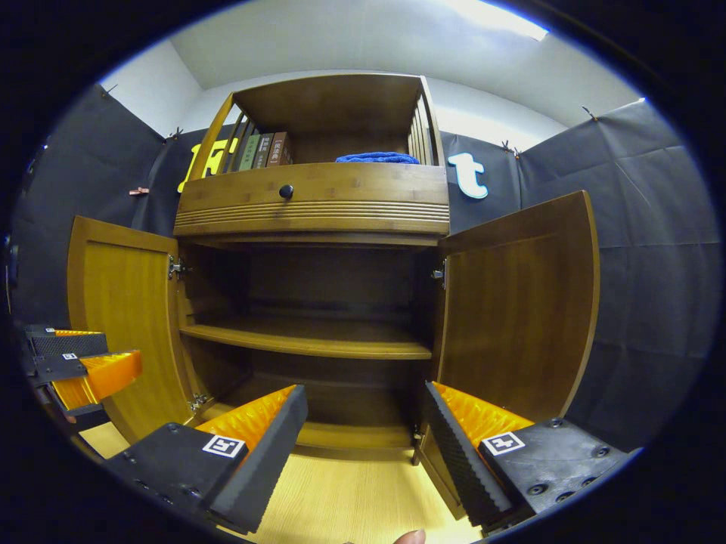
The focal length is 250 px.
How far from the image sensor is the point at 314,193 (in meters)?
0.401

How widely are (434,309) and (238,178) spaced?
475mm

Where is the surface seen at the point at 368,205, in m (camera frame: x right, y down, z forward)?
(0.010, -0.129, 0.397)

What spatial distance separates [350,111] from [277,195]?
1.725 feet

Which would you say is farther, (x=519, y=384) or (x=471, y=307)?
(x=471, y=307)

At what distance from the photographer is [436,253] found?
42.0 centimetres

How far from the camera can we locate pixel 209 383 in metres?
0.486

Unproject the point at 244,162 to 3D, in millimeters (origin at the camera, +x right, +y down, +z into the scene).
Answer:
(-370, -391, 625)

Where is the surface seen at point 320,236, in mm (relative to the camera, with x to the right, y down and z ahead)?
(-73, -70, 408)

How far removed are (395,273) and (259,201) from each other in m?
0.474

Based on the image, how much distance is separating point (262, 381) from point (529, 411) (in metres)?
0.795

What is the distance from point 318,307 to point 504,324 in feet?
1.930

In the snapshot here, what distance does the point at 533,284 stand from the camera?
0.183 m

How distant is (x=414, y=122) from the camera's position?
65.9 cm

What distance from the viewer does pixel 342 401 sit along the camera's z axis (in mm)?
644

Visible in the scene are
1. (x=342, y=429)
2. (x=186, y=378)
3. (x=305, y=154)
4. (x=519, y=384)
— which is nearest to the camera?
(x=519, y=384)

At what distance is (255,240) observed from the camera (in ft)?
1.355

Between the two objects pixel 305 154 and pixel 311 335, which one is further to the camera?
pixel 305 154

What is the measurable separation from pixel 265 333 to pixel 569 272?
527 mm

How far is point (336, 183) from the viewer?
1.322 feet

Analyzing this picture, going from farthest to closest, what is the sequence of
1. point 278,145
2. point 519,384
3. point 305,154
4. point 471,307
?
point 305,154, point 278,145, point 471,307, point 519,384

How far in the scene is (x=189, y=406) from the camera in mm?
378

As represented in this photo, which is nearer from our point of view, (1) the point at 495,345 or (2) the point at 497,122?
(1) the point at 495,345
